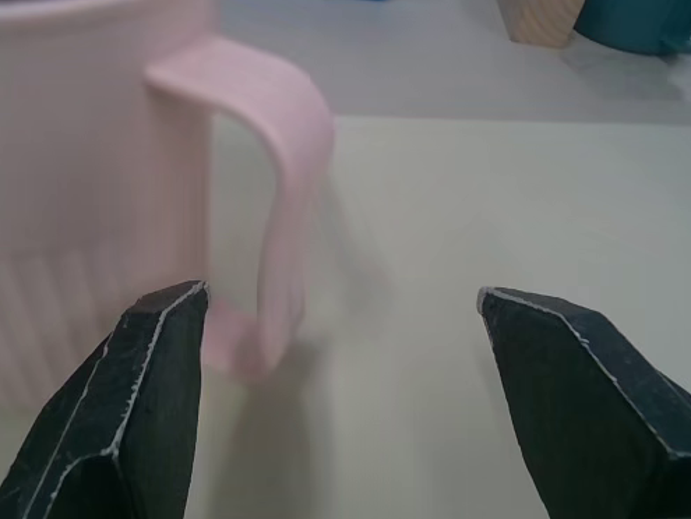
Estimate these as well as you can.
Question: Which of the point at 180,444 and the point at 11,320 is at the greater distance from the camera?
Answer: point at 11,320

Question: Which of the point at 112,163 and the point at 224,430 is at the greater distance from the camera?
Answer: point at 224,430

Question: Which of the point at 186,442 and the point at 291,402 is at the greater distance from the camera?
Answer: point at 291,402

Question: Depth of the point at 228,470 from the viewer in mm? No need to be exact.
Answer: 128

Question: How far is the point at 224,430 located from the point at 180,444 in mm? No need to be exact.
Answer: 61

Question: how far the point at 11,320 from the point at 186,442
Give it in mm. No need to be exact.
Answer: 48

